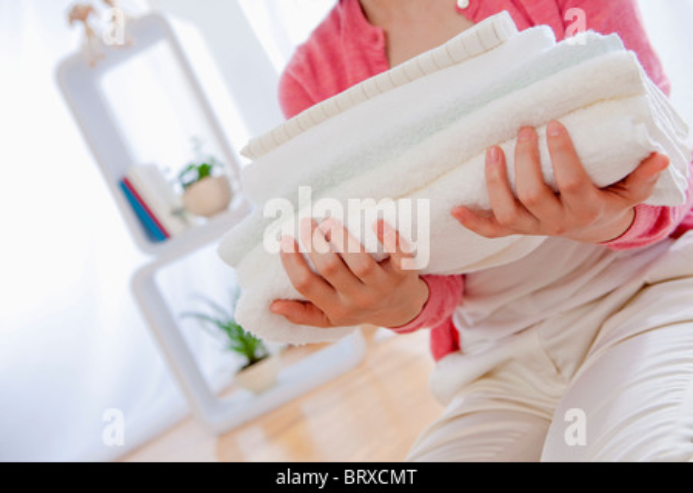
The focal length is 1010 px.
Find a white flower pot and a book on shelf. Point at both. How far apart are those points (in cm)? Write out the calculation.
White flower pot: pixel (208, 196), depth ≈ 252.6 cm
Book on shelf: pixel (154, 202), depth ≈ 250.6 cm
Offset in the image plane ≈ 13.2 cm
Depth offset = 252.6 − 250.6 = 2.0 cm
Distance = √(offset in the image plane² + depth offset²) = √(13.2² + 2.0²) = 13.4 cm
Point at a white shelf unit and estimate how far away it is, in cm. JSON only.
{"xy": [190, 239], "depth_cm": 251.5}
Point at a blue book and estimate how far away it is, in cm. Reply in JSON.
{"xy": [143, 216], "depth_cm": 251.7}
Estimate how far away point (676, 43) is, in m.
1.91
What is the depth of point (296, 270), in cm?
143.7
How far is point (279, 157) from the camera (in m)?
1.47
